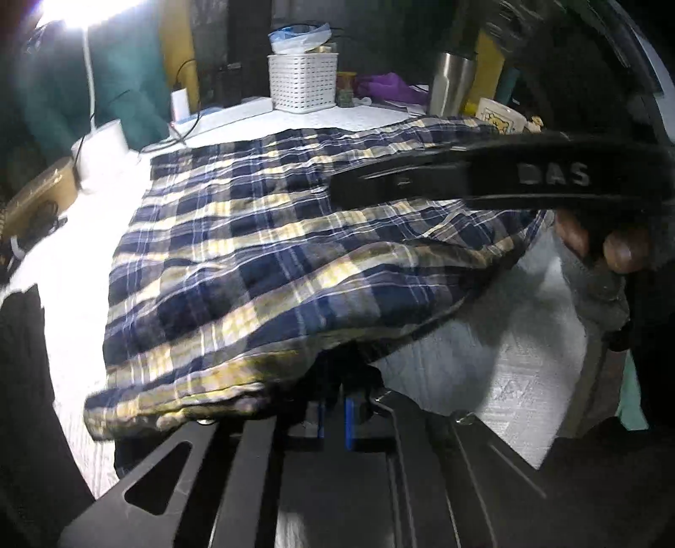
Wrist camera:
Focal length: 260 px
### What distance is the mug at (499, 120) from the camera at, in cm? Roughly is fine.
about 33cm

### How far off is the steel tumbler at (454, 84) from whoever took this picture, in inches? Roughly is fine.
about 14in

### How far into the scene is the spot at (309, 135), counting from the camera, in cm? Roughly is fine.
about 27cm

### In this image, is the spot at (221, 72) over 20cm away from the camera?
yes

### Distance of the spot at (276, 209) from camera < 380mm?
yes

